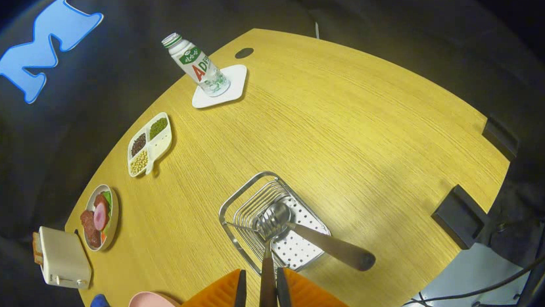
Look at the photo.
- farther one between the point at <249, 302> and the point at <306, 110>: The point at <306, 110>.
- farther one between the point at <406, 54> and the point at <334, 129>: The point at <406, 54>.
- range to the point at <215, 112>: 46.0cm.
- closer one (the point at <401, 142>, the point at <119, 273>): The point at <401, 142>.
